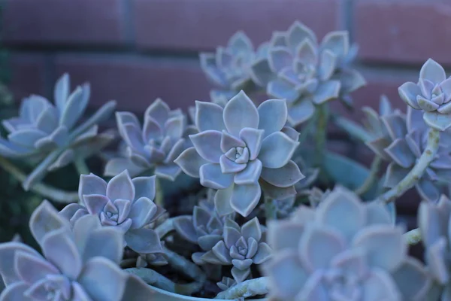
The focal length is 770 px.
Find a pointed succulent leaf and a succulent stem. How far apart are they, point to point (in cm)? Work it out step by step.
Pointed succulent leaf: pixel (382, 246), depth ≈ 36.5 cm
Succulent stem: pixel (164, 281), depth ≈ 48.2 cm
Offset in the image plane ≈ 11.9 cm
Depth offset = 48.2 − 36.5 = 11.7 cm
Distance = √(offset in the image plane² + depth offset²) = √(11.9² + 11.7²) = 16.7 cm
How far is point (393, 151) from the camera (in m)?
0.537
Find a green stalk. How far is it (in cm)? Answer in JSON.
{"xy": [416, 168], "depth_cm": 51.8}
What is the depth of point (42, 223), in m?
0.424
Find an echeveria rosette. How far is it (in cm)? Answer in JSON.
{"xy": [242, 153], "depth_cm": 47.3}
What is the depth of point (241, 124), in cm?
47.6
